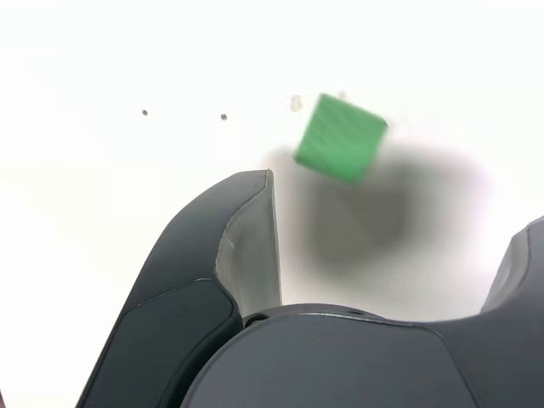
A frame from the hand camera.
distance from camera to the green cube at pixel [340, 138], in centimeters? 18.4 cm
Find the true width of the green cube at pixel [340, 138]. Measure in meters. 0.041 m
